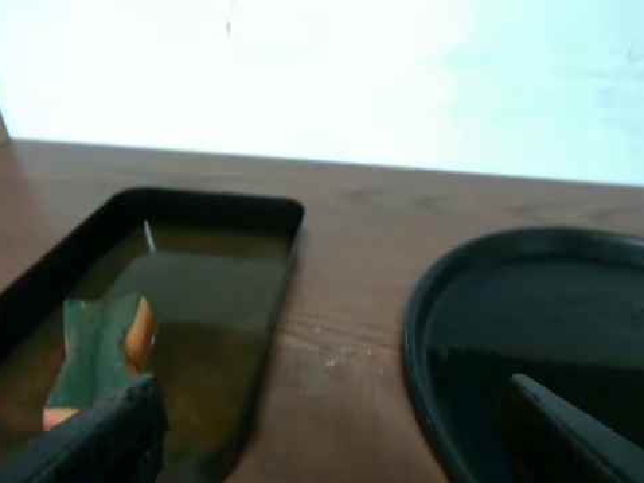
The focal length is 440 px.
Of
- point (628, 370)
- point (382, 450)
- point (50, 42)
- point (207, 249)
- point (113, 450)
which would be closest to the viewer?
point (113, 450)

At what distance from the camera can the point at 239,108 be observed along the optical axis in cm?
58.1

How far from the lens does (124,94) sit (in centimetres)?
59.4

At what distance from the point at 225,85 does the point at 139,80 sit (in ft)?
0.384

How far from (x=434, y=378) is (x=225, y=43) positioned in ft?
1.504

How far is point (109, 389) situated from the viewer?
0.819 feet

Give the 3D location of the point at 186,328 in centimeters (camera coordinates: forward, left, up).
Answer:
(32.7, 10.1, -6.5)

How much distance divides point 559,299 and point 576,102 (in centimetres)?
29.1

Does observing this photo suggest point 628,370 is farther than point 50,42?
No

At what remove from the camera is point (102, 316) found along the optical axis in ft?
0.971

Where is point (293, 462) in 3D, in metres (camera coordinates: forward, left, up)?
(0.244, 0.016, -0.124)

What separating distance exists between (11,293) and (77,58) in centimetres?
40.3

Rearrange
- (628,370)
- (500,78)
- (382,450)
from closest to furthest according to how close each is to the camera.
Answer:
(382,450)
(628,370)
(500,78)

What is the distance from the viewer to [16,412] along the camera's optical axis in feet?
0.864

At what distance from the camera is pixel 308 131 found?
1.921 feet

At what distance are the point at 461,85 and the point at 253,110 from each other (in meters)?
0.267

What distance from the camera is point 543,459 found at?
0.256 ft

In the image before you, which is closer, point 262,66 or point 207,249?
point 207,249

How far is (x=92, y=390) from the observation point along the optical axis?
24.8cm

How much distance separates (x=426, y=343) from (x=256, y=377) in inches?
4.94

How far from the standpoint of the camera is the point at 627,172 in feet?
1.838

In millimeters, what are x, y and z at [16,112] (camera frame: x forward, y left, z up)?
(632, 437, 185)

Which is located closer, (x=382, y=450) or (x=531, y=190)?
(x=382, y=450)
